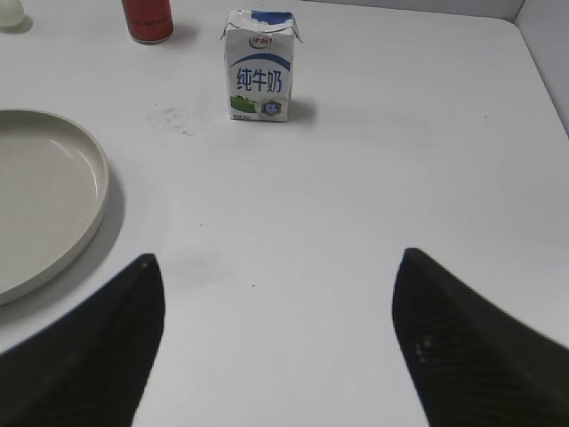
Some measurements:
Check whether the distance from the camera to pixel (260, 30) exceeds 280 millimeters.
Yes.

How far off is pixel (308, 225) from whoever took this picture (millimetres)? Digits only.
400

Can you tell how much farther the camera is from pixel (116, 235) than from pixel (52, 337) (millimetres)? Digits only.
312

How far does the camera sit from pixel (303, 179) (millimetres)? Digits only.
434

What depth does the camera see pixel (5, 357) at (millimetres)? Digits only.
73

